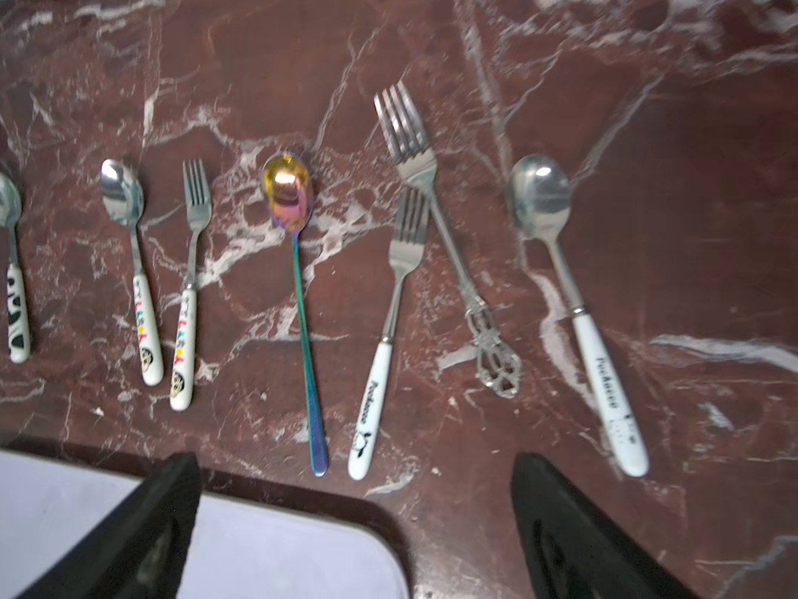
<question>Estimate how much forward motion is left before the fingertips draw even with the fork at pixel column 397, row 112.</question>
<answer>23.9 centimetres</answer>
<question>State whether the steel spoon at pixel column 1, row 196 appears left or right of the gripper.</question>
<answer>Left</answer>
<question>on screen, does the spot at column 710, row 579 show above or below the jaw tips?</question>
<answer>Below</answer>
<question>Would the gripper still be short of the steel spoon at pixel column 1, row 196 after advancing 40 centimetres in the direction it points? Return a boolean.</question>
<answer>False</answer>
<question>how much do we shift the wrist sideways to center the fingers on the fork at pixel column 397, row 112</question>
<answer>3.1 centimetres to the right</answer>
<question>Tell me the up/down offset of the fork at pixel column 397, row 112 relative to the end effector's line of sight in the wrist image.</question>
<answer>5.2 centimetres up</answer>
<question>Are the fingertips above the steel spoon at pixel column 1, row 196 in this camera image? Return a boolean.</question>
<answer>False</answer>
